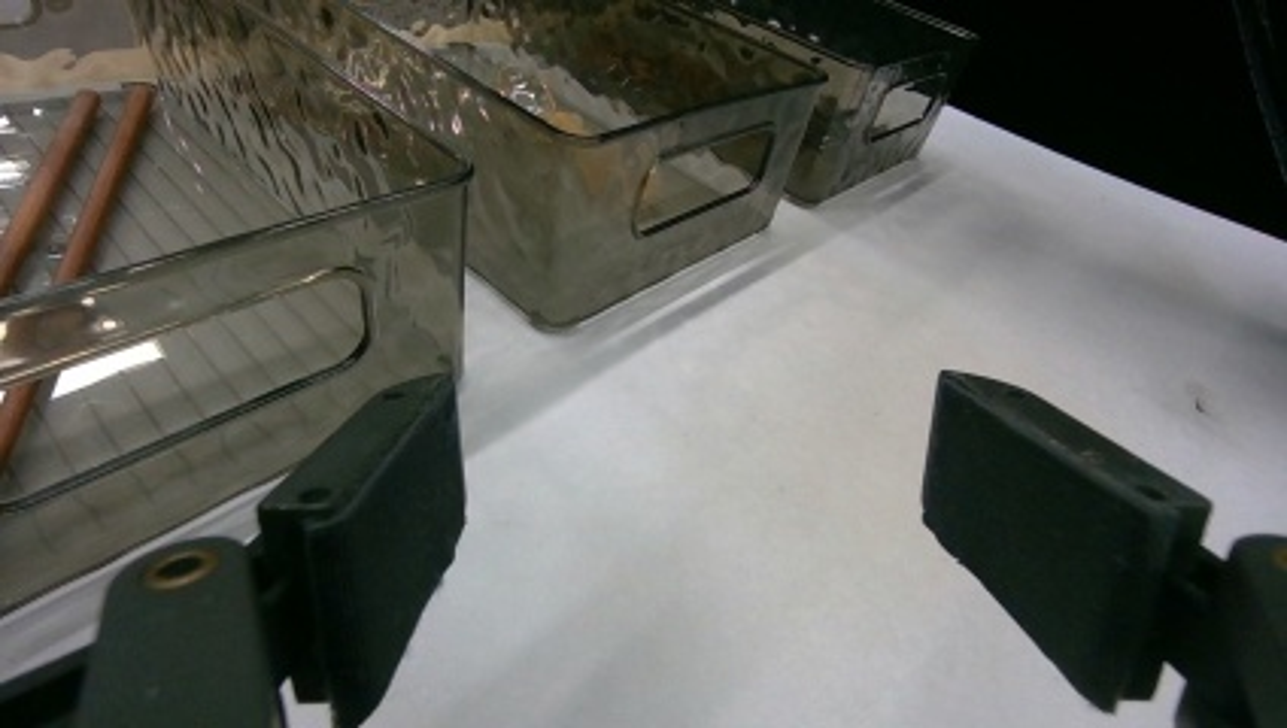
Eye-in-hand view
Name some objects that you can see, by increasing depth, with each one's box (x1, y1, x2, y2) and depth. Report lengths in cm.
1. transparent gray plastic bin: [0, 0, 470, 613], 13.8 cm
2. transparent gray plastic bin: [249, 0, 823, 328], 20.1 cm
3. brown wooden stick: [0, 91, 100, 294], 21.6 cm
4. brown wooden stick: [0, 85, 155, 464], 22.2 cm
5. transparent gray plastic bin: [683, 0, 977, 206], 32.0 cm

